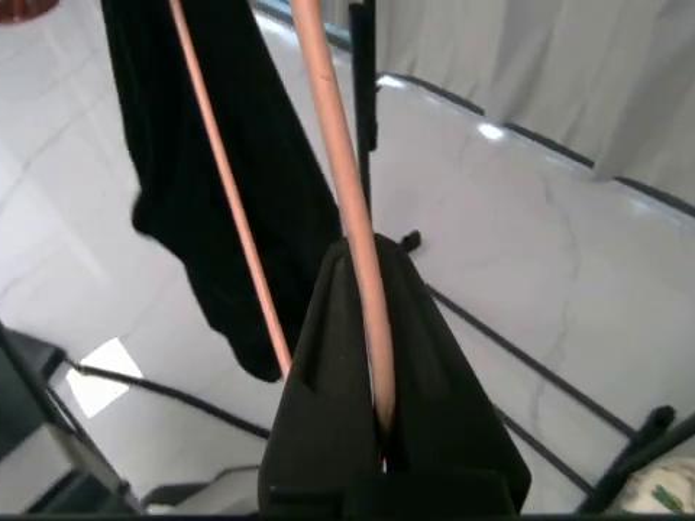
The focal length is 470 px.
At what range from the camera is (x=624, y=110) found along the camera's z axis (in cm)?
134.0

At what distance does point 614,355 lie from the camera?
1167 mm

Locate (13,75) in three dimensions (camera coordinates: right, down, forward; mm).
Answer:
(-1578, -874, 2119)

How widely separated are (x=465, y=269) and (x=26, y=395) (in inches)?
44.47

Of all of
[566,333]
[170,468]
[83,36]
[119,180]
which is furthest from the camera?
[83,36]

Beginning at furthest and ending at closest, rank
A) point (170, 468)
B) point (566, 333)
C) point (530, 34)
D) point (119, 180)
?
point (119, 180)
point (530, 34)
point (566, 333)
point (170, 468)

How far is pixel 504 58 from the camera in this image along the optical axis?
4.996 feet

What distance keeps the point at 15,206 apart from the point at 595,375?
1.89 meters

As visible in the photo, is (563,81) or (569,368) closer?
(569,368)

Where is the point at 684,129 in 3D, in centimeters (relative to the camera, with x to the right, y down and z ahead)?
(91.6, -35.7, 131.5)

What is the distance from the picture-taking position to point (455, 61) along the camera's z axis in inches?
66.59

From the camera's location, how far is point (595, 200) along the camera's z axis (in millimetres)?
1463

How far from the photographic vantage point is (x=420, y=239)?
141.4cm

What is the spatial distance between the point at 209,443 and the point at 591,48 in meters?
1.48

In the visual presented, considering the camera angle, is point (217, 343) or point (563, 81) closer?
point (217, 343)

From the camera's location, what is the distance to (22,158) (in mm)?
1753

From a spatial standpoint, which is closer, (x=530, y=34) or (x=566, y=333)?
(x=566, y=333)

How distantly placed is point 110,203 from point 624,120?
1.62 metres

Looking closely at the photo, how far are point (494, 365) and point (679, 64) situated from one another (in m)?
0.90

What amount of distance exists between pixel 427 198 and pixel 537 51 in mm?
560

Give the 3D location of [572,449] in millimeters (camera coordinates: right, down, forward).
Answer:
(488, 411, 1038)

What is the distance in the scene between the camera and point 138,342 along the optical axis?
4.088 ft

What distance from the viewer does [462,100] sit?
1.75 m
